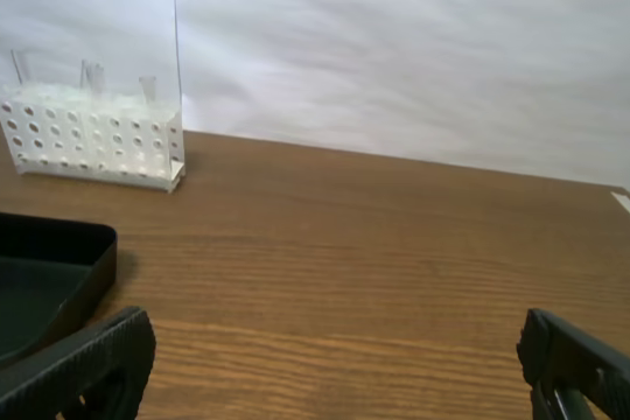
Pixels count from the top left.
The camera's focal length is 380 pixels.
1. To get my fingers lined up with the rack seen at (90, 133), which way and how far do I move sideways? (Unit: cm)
28.9cm to the left
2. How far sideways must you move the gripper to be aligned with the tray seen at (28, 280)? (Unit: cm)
26.0cm to the left
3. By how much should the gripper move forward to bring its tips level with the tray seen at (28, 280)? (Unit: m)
0.141m
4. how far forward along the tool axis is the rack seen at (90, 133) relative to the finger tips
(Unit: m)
0.306m
